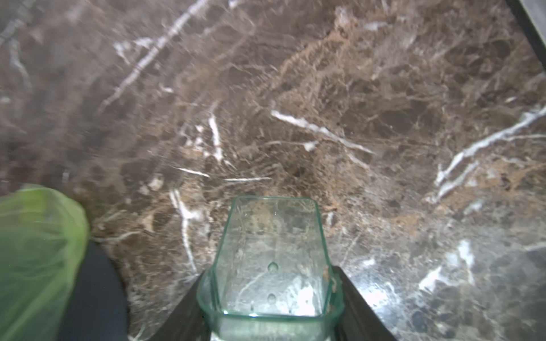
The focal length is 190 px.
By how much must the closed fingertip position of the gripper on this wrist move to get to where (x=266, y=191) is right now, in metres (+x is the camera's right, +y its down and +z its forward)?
(-0.006, -0.033, 0.066)

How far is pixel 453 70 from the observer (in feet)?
0.46

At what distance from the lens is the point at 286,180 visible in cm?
15.8

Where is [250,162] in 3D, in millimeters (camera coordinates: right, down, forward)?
(-19, -6, 164)

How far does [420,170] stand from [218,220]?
0.16m

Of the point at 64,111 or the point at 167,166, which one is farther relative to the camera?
the point at 64,111

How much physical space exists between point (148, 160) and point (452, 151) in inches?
9.94

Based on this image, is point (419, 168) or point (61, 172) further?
point (61, 172)

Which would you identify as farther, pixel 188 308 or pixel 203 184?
pixel 203 184

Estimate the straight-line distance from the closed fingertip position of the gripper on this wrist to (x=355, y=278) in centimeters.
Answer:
8.4

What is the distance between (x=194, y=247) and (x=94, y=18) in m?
0.25

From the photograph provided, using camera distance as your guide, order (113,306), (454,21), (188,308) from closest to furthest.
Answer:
1. (188,308)
2. (454,21)
3. (113,306)

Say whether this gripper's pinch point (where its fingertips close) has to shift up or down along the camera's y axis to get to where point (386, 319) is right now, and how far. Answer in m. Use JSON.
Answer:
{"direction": "down", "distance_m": 0.052}

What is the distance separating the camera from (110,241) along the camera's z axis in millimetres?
187

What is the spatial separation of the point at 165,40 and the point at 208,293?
0.691 ft

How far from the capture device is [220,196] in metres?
0.17

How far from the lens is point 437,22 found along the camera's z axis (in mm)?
142

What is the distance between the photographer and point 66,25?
21.1 centimetres

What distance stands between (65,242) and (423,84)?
297 mm

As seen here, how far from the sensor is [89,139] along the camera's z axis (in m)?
0.20

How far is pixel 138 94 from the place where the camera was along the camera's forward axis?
189 mm

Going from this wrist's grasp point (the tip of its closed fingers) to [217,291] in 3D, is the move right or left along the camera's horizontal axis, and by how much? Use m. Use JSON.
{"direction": "left", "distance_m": 0.021}

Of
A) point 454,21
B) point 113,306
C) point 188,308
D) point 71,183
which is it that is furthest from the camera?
point 71,183

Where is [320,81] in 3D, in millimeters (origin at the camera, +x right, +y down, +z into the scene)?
(39, -67, 156)

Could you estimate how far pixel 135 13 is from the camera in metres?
0.19

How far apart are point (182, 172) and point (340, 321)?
15.9 centimetres

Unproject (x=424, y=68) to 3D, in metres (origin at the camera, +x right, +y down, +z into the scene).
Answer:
(0.113, -0.070, 0.142)
